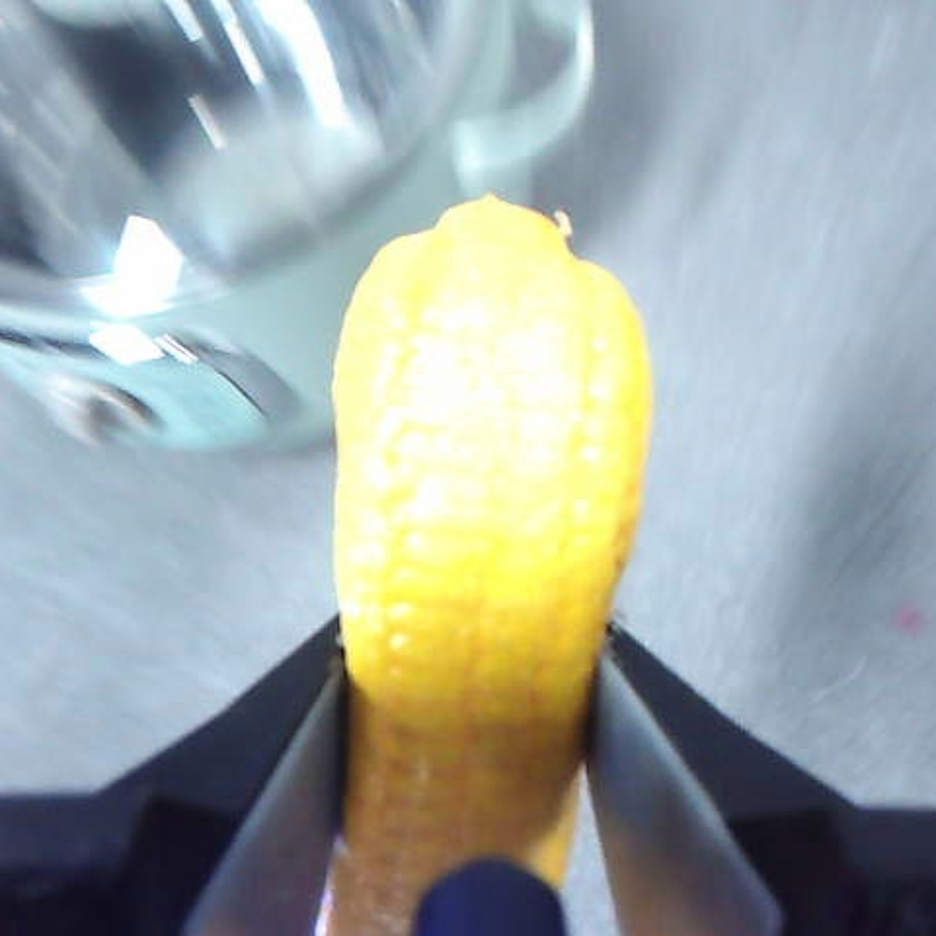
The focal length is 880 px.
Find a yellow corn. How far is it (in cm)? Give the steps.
Pixel: (492, 371)
Edge pixels: (335, 566), (620, 567)
Size in pixels = sqrt((620 - 335)^2 + (567 - 566)^2) = 285 px
Real size ≈ 3.4 cm
Depth = focal length * real size / size in pixels = 880 * 3.4 / 285 = 10.5 cm
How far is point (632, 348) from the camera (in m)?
0.10
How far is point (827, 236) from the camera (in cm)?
37.9
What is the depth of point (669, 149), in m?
0.40
